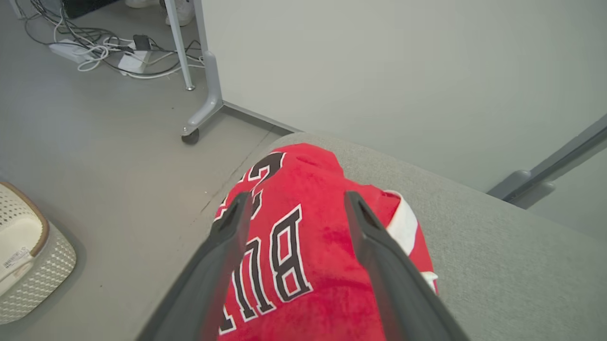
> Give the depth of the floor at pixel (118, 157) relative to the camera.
71.2 cm
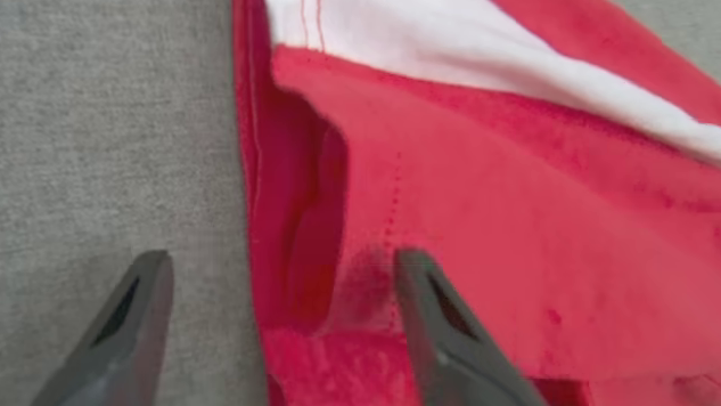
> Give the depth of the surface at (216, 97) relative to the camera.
12.4 cm
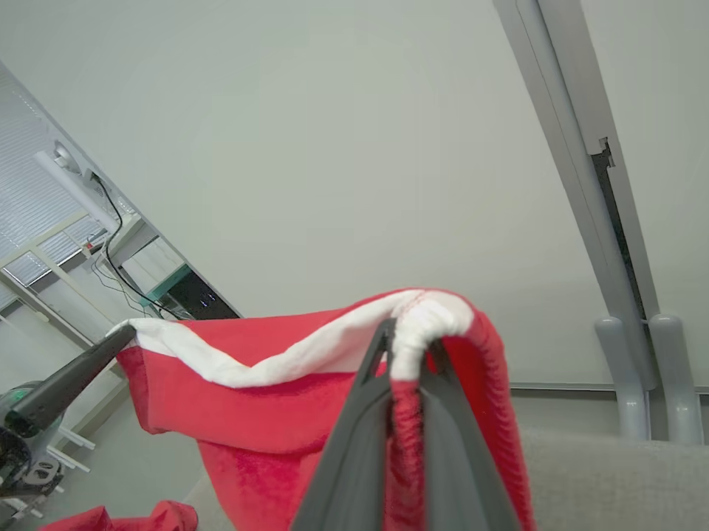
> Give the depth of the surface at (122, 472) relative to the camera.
169.0 cm
